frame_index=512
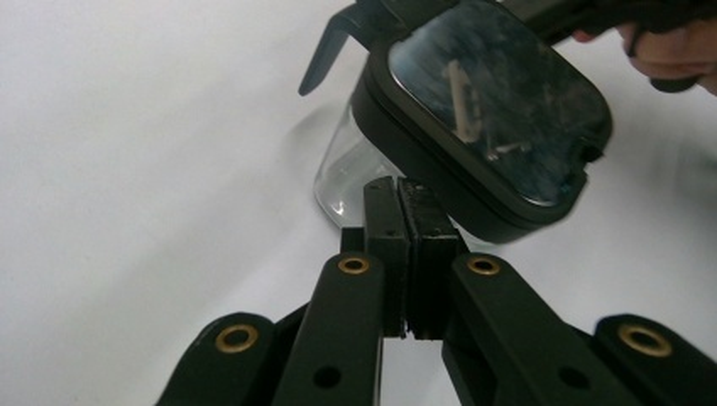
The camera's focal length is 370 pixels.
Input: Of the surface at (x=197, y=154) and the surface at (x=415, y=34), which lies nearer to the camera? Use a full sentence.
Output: Of the surface at (x=197, y=154) and the surface at (x=415, y=34), the one in front from the camera's view is the surface at (x=415, y=34).
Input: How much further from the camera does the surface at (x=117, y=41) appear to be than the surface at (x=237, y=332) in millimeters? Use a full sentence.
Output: Relative to the surface at (x=237, y=332), the surface at (x=117, y=41) is further back by 119 millimeters.
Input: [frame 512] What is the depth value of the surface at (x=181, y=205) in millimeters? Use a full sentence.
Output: From where the picture was taken, the surface at (x=181, y=205) is about 155 millimeters away.
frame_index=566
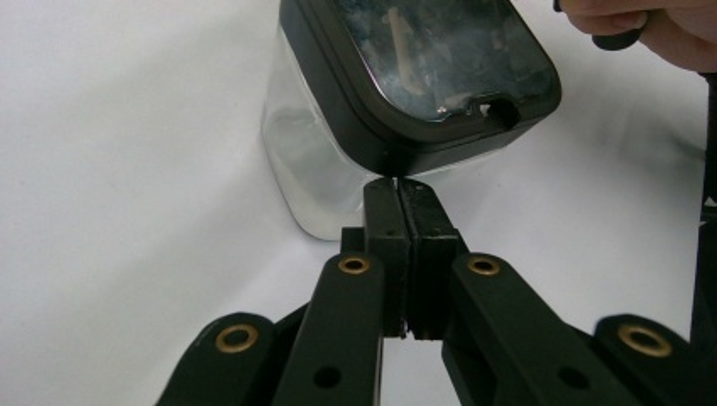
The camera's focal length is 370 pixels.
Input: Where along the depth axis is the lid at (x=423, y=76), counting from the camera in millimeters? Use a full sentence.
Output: The depth of the lid at (x=423, y=76) is 87 millimeters.
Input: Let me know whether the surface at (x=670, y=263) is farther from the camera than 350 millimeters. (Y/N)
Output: N
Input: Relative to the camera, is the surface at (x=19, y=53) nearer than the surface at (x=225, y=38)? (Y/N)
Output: Y
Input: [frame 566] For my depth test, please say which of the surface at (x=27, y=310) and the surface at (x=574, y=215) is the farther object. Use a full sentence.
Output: Of the surface at (x=27, y=310) and the surface at (x=574, y=215), the more distant from the viewpoint is the surface at (x=574, y=215).
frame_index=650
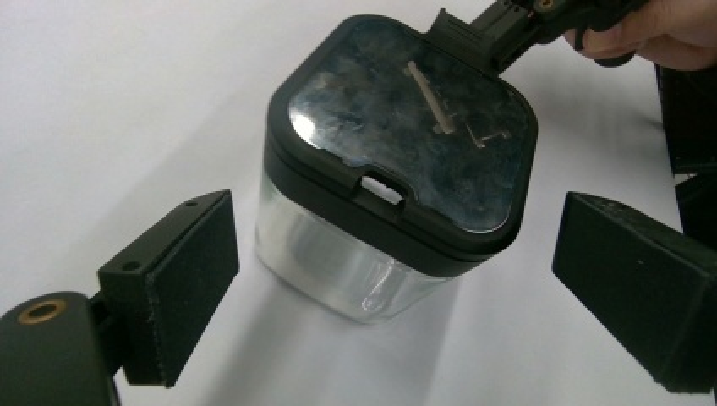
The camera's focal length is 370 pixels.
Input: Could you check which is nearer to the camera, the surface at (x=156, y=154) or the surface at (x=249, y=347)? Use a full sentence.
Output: Measured from the camera, the closer of the surface at (x=156, y=154) and the surface at (x=249, y=347) is the surface at (x=249, y=347).
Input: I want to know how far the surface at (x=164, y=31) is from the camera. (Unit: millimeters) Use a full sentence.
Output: From the viewpoint of this photo, the surface at (x=164, y=31) is 214 millimeters away.
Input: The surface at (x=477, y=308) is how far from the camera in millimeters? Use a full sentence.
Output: The depth at the surface at (x=477, y=308) is 175 millimeters.
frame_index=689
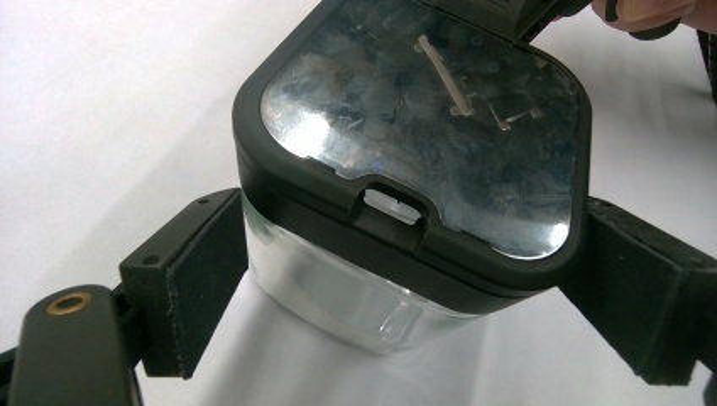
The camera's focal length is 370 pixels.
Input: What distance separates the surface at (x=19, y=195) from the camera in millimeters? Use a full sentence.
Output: The distance between the lens and the surface at (x=19, y=195) is 135 millimeters.
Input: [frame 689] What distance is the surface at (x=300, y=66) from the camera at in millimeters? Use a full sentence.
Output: Looking through the camera, the surface at (x=300, y=66) is about 81 millimeters away.
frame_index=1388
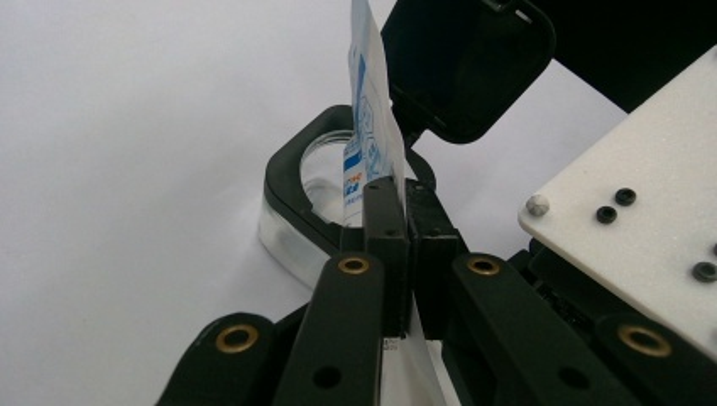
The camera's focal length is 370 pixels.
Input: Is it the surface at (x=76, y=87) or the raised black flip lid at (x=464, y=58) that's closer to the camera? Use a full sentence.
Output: In this photo, of the surface at (x=76, y=87) and the raised black flip lid at (x=464, y=58), the one closer to the camera is the raised black flip lid at (x=464, y=58).
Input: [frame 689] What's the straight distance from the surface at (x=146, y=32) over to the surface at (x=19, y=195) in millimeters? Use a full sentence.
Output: The distance separating the surface at (x=146, y=32) and the surface at (x=19, y=195) is roughly 106 millimeters.
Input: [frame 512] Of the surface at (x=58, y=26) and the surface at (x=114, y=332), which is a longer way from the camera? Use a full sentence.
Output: Seen from the camera, of the surface at (x=58, y=26) and the surface at (x=114, y=332) the further one is the surface at (x=58, y=26).
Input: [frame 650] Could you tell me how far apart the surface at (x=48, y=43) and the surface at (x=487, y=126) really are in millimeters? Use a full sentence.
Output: Between the surface at (x=48, y=43) and the surface at (x=487, y=126), the distance is 220 millimeters.
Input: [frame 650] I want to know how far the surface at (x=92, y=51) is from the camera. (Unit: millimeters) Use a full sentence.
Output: In camera coordinates, the surface at (x=92, y=51) has a depth of 191 millimeters.
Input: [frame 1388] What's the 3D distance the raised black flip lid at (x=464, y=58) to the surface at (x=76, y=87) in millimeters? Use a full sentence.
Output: The segment joining the raised black flip lid at (x=464, y=58) and the surface at (x=76, y=87) has a length of 253 millimeters.
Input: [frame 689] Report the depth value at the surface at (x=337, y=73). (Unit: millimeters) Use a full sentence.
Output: The image puts the surface at (x=337, y=73) at a depth of 82 millimeters.
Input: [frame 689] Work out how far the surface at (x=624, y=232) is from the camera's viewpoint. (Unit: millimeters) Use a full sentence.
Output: The surface at (x=624, y=232) has a depth from the camera of 72 millimeters.
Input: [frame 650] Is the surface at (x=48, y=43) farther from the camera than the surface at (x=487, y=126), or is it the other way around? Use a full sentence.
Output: Between the surface at (x=48, y=43) and the surface at (x=487, y=126), the one lying at greater depth is the surface at (x=48, y=43).
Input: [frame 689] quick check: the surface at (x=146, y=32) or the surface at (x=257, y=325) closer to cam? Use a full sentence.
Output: Comparing the surface at (x=146, y=32) and the surface at (x=257, y=325), the smaller distance from the camera belongs to the surface at (x=257, y=325).
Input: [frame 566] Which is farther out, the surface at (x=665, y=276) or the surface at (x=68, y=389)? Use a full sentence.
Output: Between the surface at (x=665, y=276) and the surface at (x=68, y=389), the object deeper in the scene is the surface at (x=665, y=276).
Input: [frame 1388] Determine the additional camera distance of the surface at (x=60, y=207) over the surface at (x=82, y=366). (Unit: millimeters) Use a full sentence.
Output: From the viewpoint, the surface at (x=60, y=207) is farther than the surface at (x=82, y=366) by approximately 30 millimeters.
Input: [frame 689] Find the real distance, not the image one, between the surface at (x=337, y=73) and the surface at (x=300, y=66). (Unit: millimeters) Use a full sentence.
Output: The distance separating the surface at (x=337, y=73) and the surface at (x=300, y=66) is roughly 8 millimeters.
